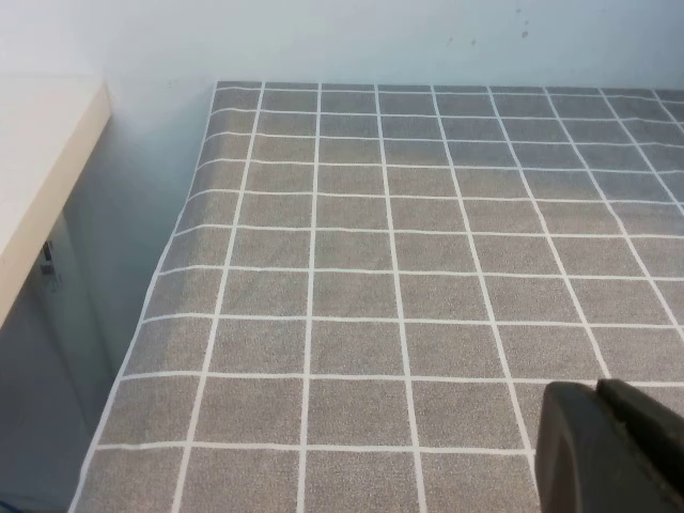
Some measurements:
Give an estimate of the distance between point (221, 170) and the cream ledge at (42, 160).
about 12 cm
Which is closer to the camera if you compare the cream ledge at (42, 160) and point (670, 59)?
the cream ledge at (42, 160)
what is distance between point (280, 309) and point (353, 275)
about 5 cm
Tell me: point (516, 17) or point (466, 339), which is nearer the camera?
point (466, 339)
